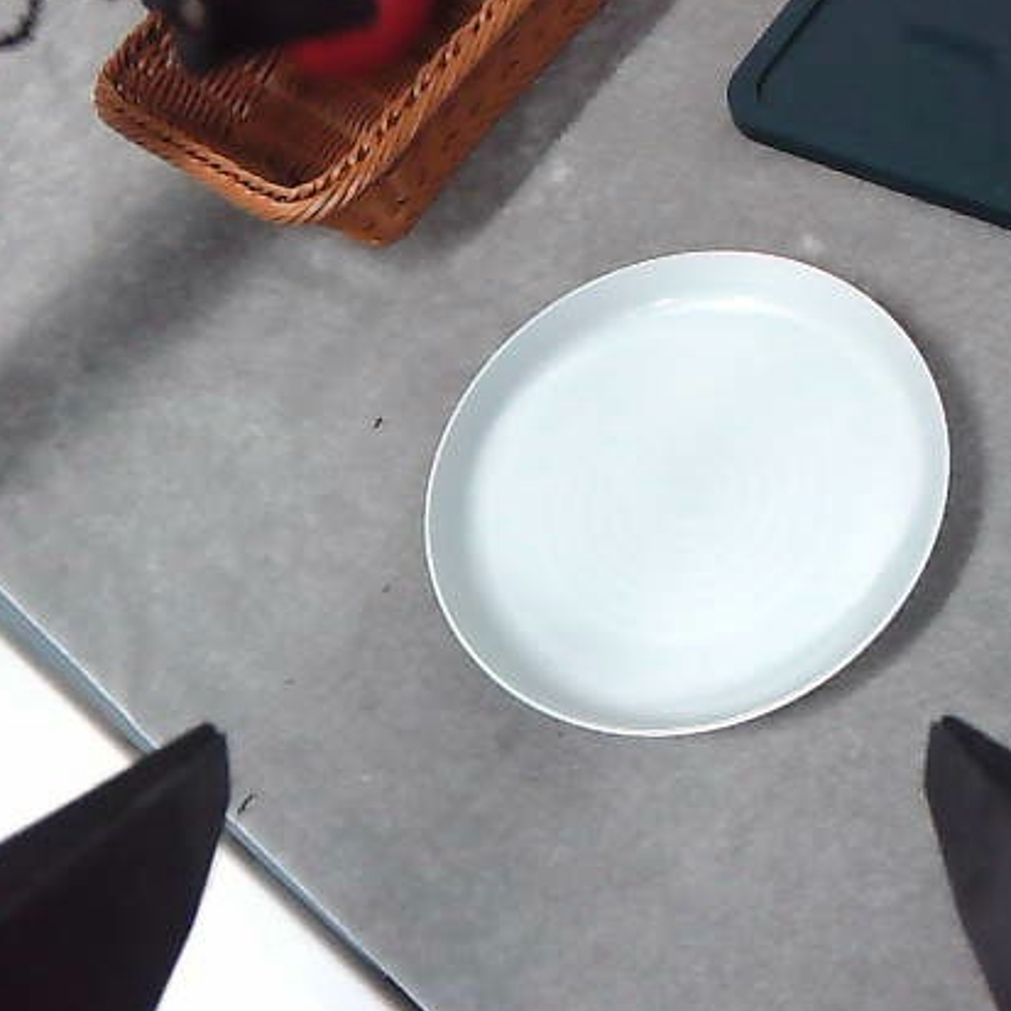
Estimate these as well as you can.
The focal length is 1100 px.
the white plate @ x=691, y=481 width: 0.18 metres
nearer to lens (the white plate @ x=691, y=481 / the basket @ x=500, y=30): the white plate
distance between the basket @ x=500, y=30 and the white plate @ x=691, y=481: 0.21 metres
